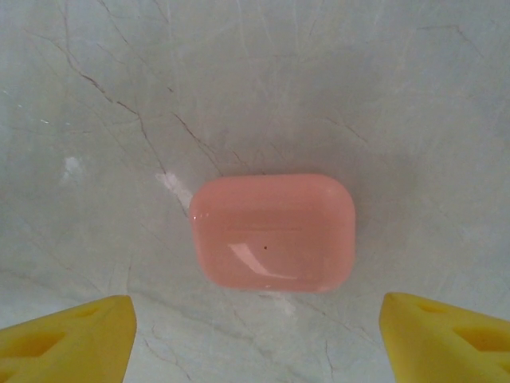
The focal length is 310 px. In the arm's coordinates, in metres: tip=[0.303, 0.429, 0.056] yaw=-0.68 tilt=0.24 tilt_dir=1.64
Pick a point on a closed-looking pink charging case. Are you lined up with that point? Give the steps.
Closed-looking pink charging case: pixel (269, 231)
Going straight down, the gripper lands at: (265, 273)
Gap right in the picture ≈ 0.001 m
Gap up in the picture ≈ 0.016 m
Picture right, in the arm's axes = (cos(yaw), sin(yaw)) = (cos(-0.68), sin(-0.68)) = (0.778, -0.629)
Picture up, in the arm's axes = (-sin(yaw), cos(yaw)) = (0.629, 0.778)
Move = gap right * picture right + gap up * picture up = 0.001 * (0.778, -0.629) + 0.016 * (0.629, 0.778) = (0.011, 0.012) m
Target = tip + move = (0.303, 0.429) + (0.011, 0.012) = (0.314, 0.441) m
Distance to move = sqrt(0.011^2 + 0.012^2) = 0.016 m
Lined up (within 0.02 m)? 0.016 < 0.02, so yes
